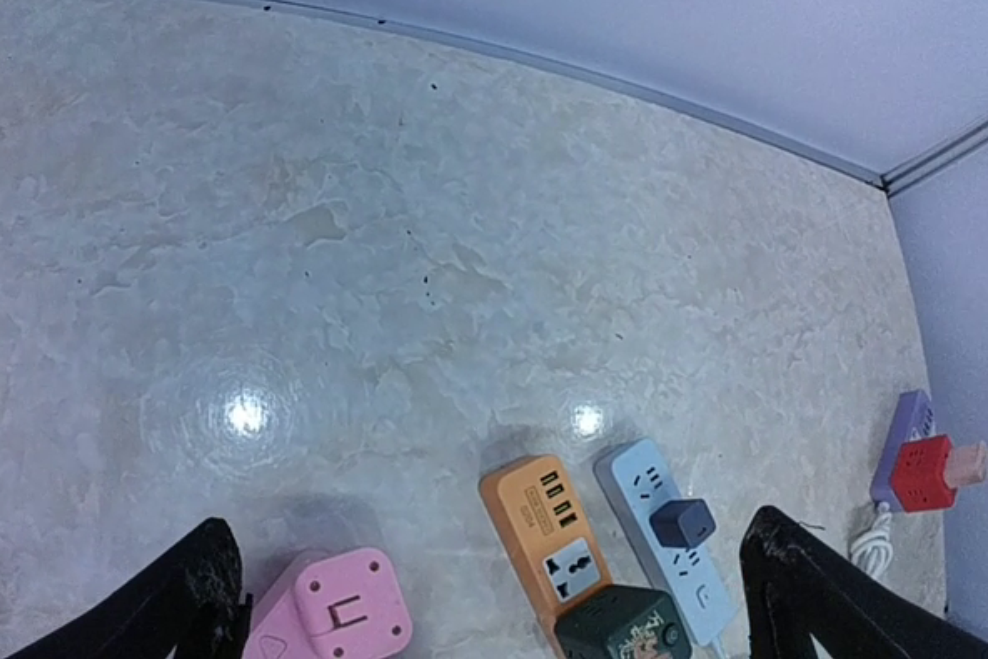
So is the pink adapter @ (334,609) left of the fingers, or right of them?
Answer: Left.
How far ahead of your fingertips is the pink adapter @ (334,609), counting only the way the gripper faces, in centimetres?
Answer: Around 9.8 centimetres forward.
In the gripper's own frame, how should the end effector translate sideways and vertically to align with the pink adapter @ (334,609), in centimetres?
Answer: Go 7.9 centimetres left and 19.7 centimetres down.
